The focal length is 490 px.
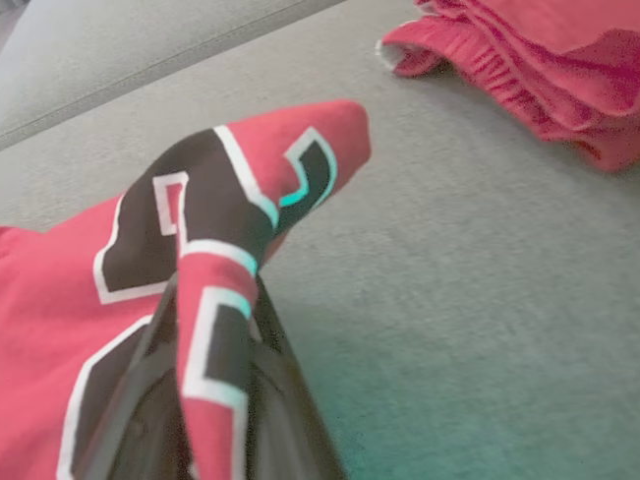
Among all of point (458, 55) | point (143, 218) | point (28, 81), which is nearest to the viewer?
point (143, 218)

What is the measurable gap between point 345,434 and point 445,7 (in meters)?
0.180

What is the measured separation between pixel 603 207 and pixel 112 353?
0.163m

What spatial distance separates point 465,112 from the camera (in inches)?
9.02

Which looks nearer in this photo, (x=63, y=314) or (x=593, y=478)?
(x=63, y=314)

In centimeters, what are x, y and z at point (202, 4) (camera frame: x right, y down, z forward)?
(-13.1, -26.7, 53.5)

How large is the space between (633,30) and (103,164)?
0.239 meters

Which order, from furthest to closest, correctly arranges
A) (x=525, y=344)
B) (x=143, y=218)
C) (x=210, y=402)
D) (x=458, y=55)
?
1. (x=458, y=55)
2. (x=525, y=344)
3. (x=143, y=218)
4. (x=210, y=402)

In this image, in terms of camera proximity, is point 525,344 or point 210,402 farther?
point 525,344

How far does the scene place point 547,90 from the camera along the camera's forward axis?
0.183 m

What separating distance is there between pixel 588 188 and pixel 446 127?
6.0cm

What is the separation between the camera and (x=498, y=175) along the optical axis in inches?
7.82

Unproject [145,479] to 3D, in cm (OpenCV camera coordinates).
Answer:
(-2.2, 3.0, 5.7)

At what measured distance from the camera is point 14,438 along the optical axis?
9.3 centimetres

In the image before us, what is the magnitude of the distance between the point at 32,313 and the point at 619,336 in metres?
0.157

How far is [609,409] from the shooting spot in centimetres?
13.9

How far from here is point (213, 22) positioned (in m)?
0.517

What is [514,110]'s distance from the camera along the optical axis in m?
0.197

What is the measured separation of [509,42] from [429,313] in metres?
0.100

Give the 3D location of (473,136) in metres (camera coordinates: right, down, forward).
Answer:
(0.061, -0.042, 0.217)

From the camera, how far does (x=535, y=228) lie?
179mm

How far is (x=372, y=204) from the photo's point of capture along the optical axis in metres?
0.199

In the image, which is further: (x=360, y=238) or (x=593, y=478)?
(x=360, y=238)
